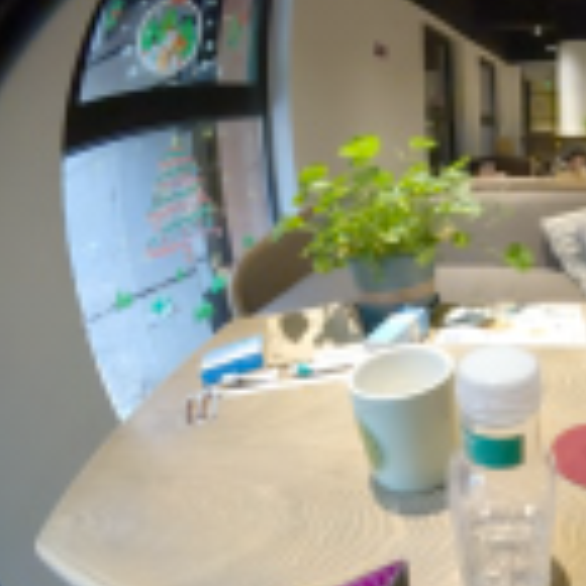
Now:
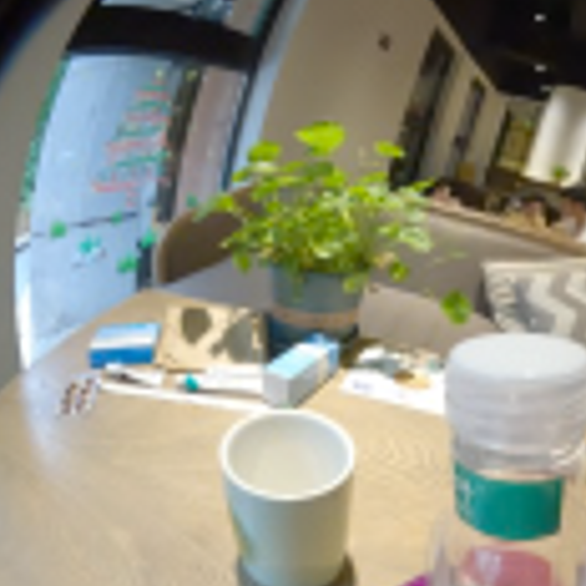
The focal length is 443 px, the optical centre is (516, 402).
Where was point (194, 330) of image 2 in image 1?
[295, 331]
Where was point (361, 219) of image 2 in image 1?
[416, 205]
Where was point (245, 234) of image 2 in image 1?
[319, 242]
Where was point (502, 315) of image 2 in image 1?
[571, 265]
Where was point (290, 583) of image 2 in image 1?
[417, 482]
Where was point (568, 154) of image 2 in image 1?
out of view
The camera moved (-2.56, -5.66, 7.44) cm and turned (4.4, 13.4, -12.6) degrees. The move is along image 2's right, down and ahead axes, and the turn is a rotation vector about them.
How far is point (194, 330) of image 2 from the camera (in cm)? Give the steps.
Same point in image 1: (295, 331)
Lens distortion: too large to triangulate
Estimated depth ≈ 43.6 cm
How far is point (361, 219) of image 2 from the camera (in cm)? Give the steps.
Same point in image 1: (416, 205)
Lens distortion: too large to triangulate
Estimated depth ≈ 46.4 cm
